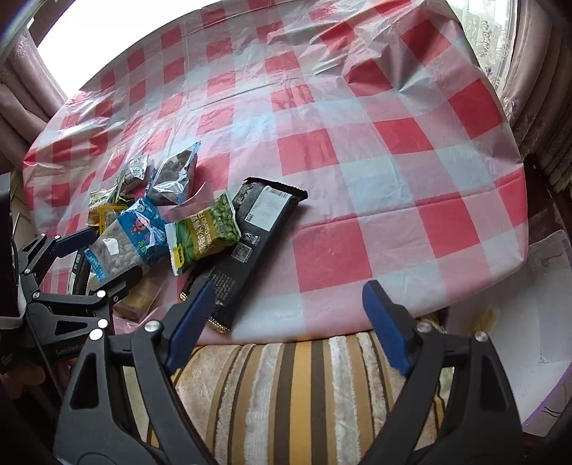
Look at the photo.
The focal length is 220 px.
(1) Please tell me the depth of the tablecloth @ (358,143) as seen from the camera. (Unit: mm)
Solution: About 211 mm.
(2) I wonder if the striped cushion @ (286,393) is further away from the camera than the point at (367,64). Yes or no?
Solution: no
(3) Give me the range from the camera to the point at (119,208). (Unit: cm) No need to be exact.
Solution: The point at (119,208) sits about 21 cm away.
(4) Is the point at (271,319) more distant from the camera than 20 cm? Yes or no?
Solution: no
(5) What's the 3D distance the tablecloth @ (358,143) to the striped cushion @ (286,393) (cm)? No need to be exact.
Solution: Roughly 22 cm in a straight line.
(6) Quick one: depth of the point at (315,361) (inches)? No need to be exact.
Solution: It's 5 in away.
